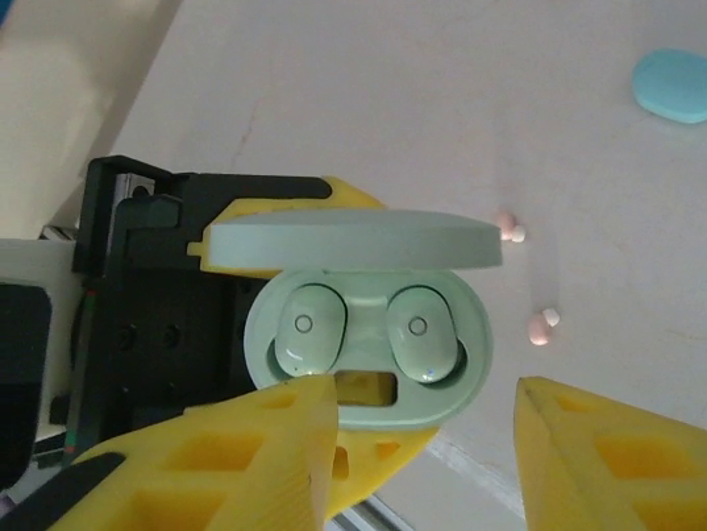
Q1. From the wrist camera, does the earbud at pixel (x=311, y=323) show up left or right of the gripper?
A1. left

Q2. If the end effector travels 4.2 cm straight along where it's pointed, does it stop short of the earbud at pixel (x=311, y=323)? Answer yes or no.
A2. no

